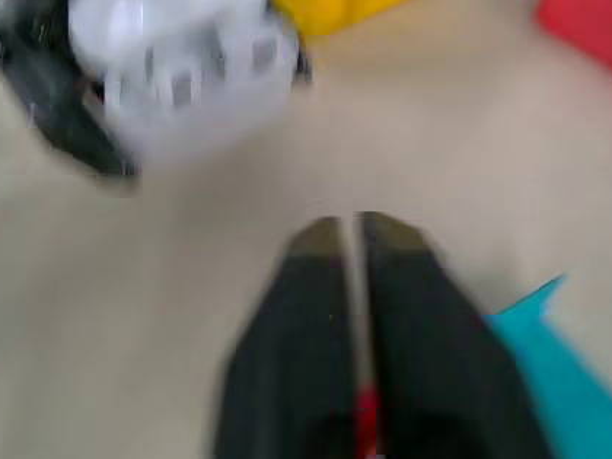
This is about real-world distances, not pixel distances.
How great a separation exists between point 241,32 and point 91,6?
0.04 metres

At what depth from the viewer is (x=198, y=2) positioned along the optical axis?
0.466ft

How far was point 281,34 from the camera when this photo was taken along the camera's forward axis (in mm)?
157

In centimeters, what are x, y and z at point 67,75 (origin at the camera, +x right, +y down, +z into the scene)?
(-7.4, -4.8, 17.9)

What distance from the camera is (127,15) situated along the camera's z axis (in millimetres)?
138

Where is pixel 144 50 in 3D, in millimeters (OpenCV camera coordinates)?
(-40, -45, 142)

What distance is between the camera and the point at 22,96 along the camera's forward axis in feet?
0.59

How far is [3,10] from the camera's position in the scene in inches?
7.62

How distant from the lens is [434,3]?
0.43 meters

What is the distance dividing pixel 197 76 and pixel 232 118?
2.0 cm

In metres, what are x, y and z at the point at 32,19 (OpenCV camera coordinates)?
(-0.092, -0.071, 0.193)

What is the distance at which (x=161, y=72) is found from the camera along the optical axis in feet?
0.48

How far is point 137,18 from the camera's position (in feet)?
0.45

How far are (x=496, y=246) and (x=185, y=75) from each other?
0.20 metres

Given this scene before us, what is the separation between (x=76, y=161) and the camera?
17.8 cm
